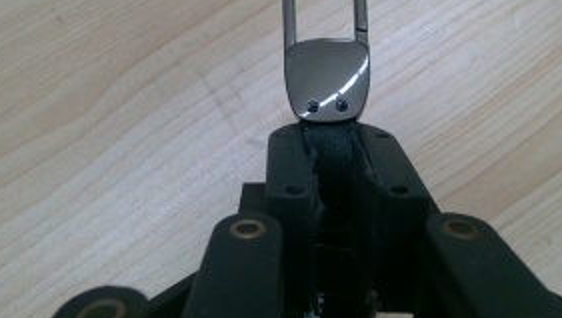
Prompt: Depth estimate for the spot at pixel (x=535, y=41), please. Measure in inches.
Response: 7.3 in, roughly.

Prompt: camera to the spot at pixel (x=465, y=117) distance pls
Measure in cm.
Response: 18.3 cm from the camera.

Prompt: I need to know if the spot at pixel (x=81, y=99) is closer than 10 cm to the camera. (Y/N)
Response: N

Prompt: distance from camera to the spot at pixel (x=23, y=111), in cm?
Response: 18.7 cm or so.

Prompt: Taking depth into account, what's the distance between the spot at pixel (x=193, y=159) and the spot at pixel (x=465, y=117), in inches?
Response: 4.6 in or so.

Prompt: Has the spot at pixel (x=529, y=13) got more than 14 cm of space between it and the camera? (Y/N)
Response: Y

